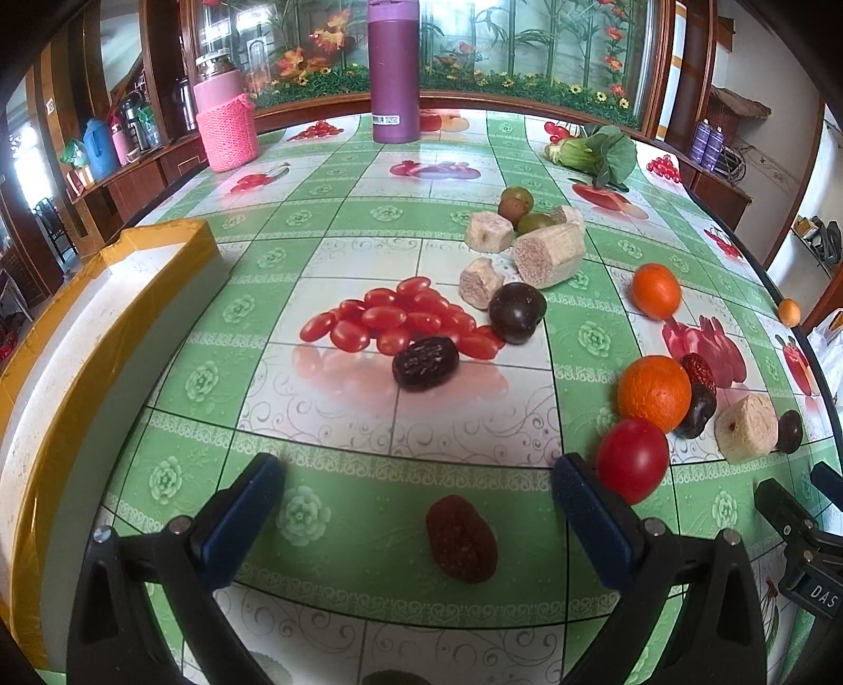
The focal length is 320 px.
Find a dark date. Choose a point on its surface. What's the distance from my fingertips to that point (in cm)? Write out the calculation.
Where the fingertips would meet: pixel (416, 447), depth ≈ 13.1 cm
Dark date: pixel (425, 364), depth ≈ 12.3 cm
Ahead = object depth - fingertip depth = 12.3 - 13.1 = -0.8 cm
Right of the fingertips ≈ 0.4 cm
Down from the fingertips ≈ -3.4 cm
Distance = √(ahead² + right² + down²) = √((-0.8)² + 0.4² + (-3.4)²) = 3.5 cm
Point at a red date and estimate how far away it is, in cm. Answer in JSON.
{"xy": [461, 539], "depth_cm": 8.6}
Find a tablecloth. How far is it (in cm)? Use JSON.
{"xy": [327, 411], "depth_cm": 12.6}
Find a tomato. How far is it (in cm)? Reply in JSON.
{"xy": [633, 460], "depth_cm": 8.8}
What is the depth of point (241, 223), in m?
0.224
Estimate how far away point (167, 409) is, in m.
0.123
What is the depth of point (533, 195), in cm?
24.8
